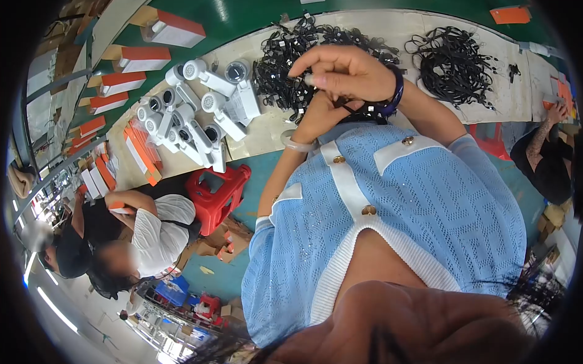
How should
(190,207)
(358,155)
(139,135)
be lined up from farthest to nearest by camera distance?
1. (190,207)
2. (139,135)
3. (358,155)

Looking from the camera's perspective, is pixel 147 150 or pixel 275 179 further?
pixel 147 150

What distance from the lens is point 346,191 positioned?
22.2 cm

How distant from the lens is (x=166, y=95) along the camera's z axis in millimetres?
443

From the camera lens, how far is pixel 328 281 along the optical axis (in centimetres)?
17.0

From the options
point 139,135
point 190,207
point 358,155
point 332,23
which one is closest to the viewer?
point 358,155

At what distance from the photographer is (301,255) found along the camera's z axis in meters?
0.210

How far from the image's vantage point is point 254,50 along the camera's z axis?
40.3 centimetres

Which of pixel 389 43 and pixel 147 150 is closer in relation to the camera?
pixel 389 43

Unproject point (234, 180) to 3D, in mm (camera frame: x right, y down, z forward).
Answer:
(-383, -7, 1245)

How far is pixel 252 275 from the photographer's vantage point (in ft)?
0.775

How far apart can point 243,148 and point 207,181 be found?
111.9 centimetres

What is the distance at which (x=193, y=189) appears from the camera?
109.5 cm

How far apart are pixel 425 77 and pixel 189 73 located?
63.7 cm

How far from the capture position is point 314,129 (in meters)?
0.320

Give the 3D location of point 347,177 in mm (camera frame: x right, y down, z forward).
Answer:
(68, -5, 223)

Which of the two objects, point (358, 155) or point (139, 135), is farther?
point (139, 135)

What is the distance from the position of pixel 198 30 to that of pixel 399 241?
2.079 feet

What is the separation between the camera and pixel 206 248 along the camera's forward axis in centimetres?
191.4

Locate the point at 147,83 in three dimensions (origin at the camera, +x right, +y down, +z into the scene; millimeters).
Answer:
(-544, -360, 480)

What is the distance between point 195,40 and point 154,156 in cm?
44.4

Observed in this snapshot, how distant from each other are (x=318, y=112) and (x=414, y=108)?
0.160m

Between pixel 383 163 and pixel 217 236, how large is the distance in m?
1.879
